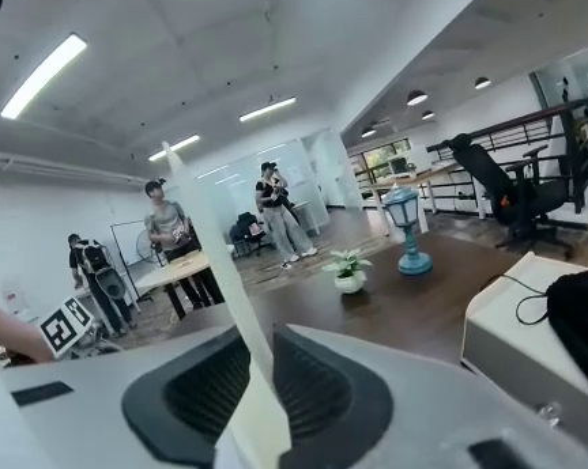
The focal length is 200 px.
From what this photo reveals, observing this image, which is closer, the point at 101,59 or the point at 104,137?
the point at 101,59

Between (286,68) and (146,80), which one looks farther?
(286,68)

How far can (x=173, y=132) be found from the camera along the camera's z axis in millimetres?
4354

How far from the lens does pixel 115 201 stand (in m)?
3.58

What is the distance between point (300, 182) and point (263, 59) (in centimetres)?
294.9

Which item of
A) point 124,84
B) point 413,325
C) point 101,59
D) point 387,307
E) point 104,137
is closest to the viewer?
point 413,325

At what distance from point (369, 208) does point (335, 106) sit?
8.882 feet

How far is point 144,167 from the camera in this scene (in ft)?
15.36

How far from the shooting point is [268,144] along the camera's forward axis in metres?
4.98

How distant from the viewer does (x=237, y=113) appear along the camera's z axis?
4.77 m

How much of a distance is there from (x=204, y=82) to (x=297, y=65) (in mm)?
2031

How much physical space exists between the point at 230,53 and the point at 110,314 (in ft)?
15.46

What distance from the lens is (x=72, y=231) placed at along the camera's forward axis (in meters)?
2.30

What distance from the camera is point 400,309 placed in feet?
1.12

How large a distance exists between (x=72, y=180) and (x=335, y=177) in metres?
6.22

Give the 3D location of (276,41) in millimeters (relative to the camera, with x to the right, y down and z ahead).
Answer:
(-175, -3437, 2821)

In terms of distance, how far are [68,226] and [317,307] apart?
13.781 feet

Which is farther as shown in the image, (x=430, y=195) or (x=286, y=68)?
(x=286, y=68)

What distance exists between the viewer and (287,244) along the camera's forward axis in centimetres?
347.1

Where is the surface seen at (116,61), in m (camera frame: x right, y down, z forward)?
(-2.496, -2.556, 1.737)

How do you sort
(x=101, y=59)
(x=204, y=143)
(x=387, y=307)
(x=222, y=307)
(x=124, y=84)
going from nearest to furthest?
(x=387, y=307) < (x=222, y=307) < (x=101, y=59) < (x=124, y=84) < (x=204, y=143)

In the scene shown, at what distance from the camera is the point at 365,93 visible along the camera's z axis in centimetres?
337.6

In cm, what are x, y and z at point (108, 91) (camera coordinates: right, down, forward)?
(-304.7, -243.5, 215.2)
